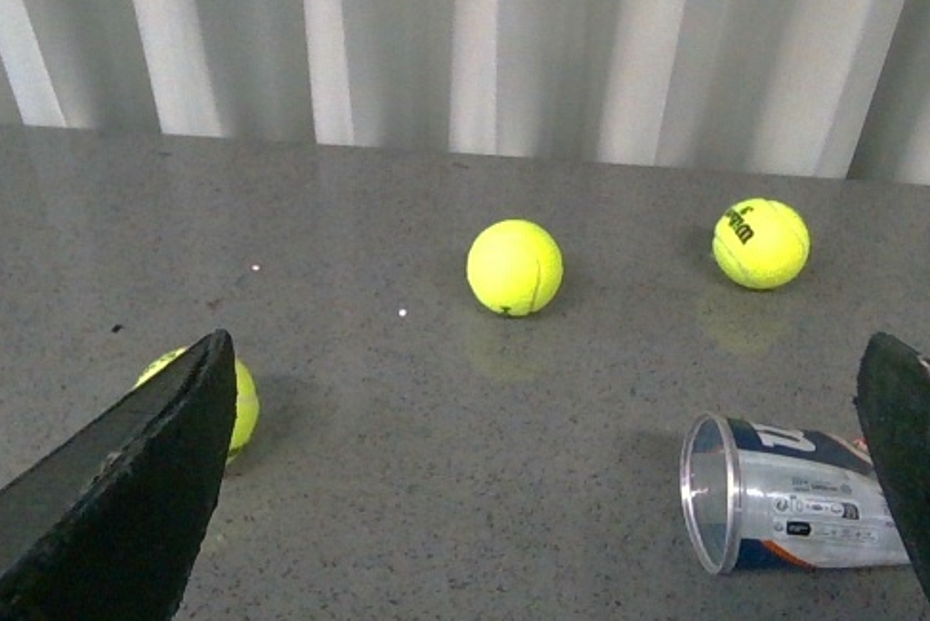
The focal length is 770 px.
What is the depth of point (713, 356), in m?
0.52
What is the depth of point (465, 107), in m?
0.74
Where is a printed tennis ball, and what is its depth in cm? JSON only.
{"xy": [762, 241], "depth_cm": 55.7}
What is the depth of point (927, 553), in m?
0.09
